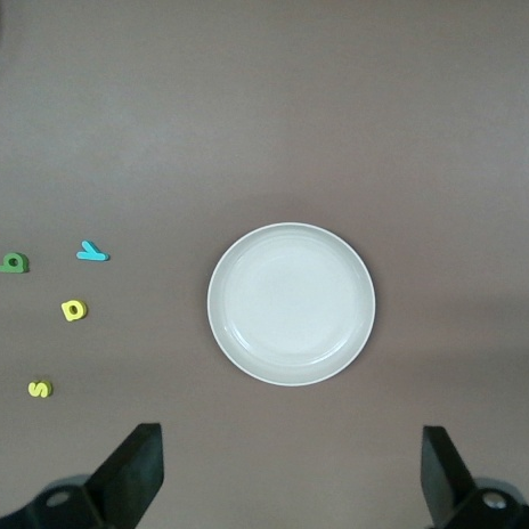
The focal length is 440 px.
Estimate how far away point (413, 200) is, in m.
0.526
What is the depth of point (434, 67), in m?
0.501
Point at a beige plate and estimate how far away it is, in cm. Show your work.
Pixel: (291, 303)
Edges: (208, 304), (375, 304)
Size in the image = 375 − 208 = 167 px
Actual size ≈ 19.9 cm
Depth = focal length × actual size ÷ size in the image = 440 × 19.9 ÷ 167 = 52.4 cm
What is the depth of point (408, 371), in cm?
56.0
